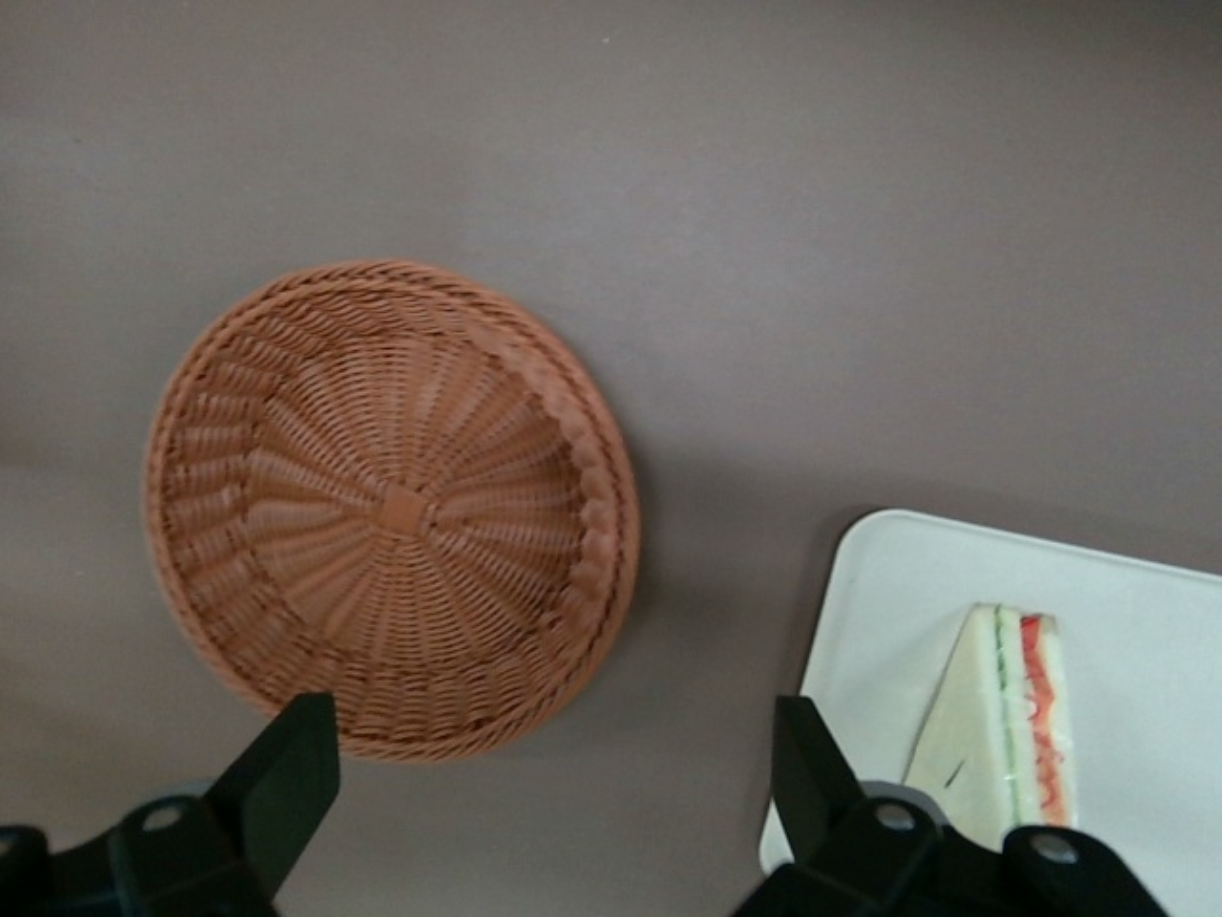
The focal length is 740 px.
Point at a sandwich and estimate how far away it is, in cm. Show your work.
Pixel: (1001, 728)
Edges: (919, 731), (1068, 721)
Apparent size = √((1068 − 919)² + (731 − 721)²) = 149 px
Actual size ≈ 8.5 cm
Depth = focal length × actual size / apparent size = 740 × 8.5 / 149 = 42.2 cm
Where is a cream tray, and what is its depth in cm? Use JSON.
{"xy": [1148, 610], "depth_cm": 44.3}
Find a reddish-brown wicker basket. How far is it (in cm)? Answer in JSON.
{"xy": [392, 507], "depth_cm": 46.4}
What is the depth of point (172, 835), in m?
0.100
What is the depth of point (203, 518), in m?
0.454
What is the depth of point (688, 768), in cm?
48.8
